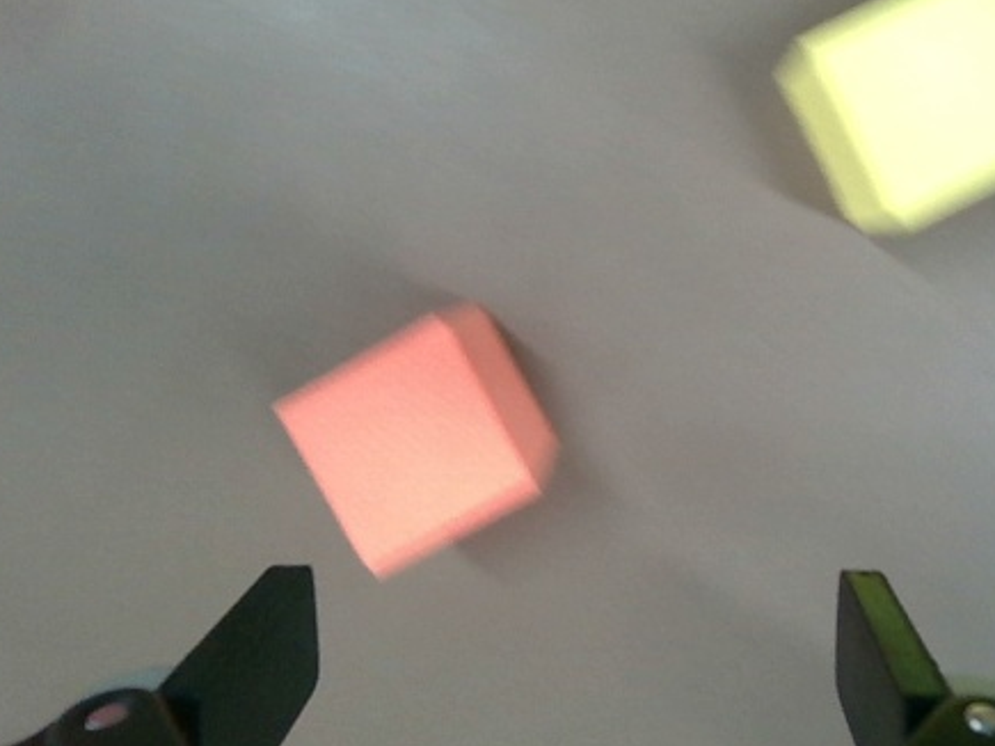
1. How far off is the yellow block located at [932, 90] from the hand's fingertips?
approx. 186 mm
